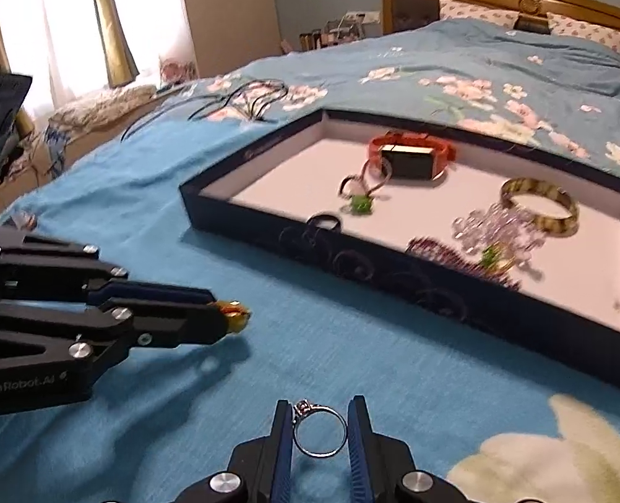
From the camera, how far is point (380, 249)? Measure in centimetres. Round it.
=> 18 cm
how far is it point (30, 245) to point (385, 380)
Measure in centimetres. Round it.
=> 18 cm
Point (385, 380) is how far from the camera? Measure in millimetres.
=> 152 mm
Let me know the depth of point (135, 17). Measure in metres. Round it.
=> 2.03 m
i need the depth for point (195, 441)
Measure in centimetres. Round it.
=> 14 cm
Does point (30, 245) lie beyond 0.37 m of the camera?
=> No
